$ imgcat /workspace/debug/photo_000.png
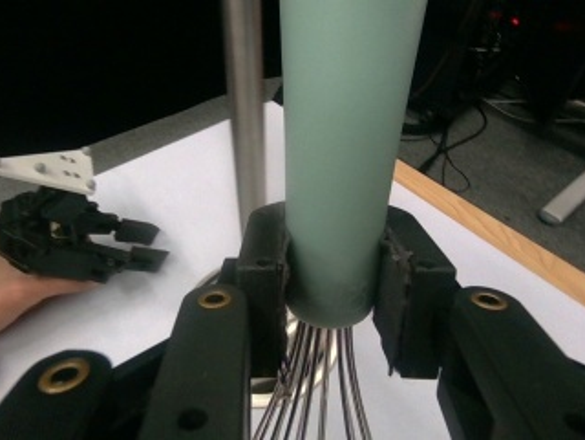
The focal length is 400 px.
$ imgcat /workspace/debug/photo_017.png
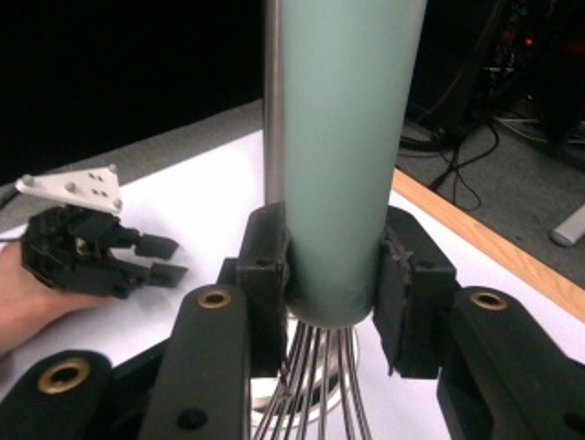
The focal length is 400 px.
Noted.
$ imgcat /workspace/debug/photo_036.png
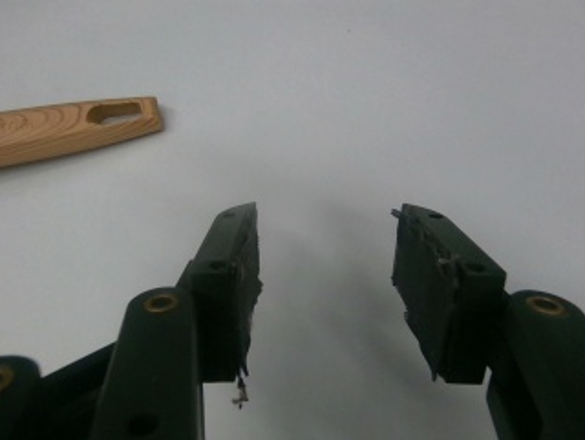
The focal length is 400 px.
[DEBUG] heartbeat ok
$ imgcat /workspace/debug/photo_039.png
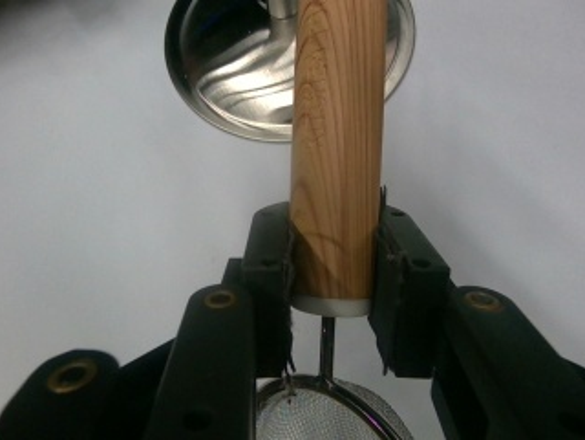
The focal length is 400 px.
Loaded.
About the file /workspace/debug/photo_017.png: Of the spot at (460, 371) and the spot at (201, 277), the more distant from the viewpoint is the spot at (201, 277).
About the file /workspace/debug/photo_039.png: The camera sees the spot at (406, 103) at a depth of 0.22 meters.
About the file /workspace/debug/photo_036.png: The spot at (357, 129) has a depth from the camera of 0.19 meters.
